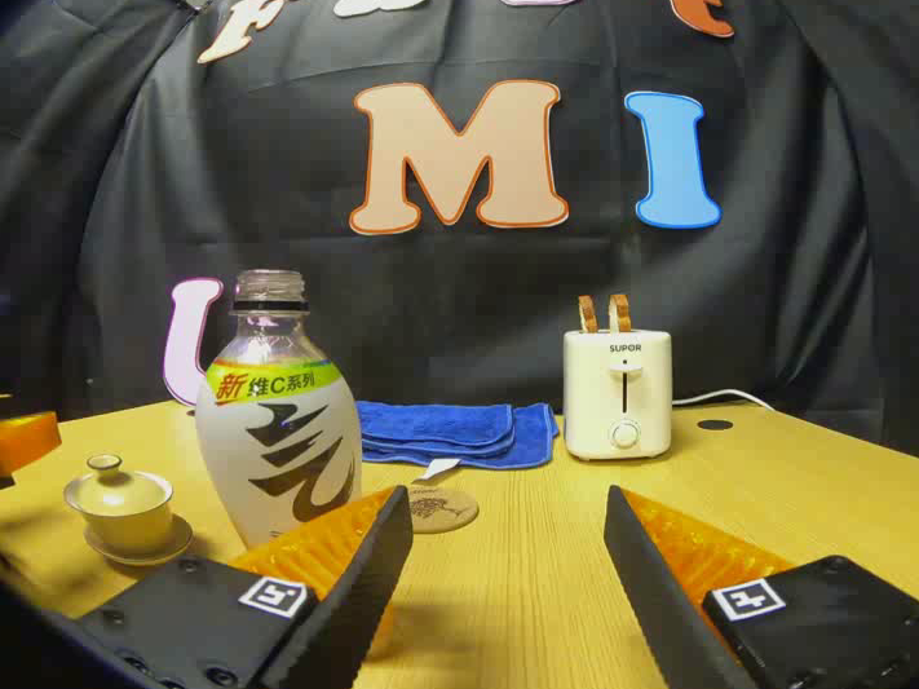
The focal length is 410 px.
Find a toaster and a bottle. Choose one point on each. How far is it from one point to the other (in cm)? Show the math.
Toaster: pixel (618, 392), depth ≈ 41.4 cm
Bottle: pixel (279, 423), depth ≈ 12.0 cm
Difference in the image plane ≈ 19.2 cm
Depth difference = 41.4 − 12.0 = 29.4 cm
Total distance = √(difference in the image plane² + depth difference²) = √(19.2² + 29.4²) = 35.1 cm
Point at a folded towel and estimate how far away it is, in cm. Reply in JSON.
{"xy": [454, 433], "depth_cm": 48.5}
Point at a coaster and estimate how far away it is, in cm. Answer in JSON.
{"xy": [443, 507], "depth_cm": 31.7}
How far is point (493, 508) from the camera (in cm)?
32.4
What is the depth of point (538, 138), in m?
0.610
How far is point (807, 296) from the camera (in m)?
0.591
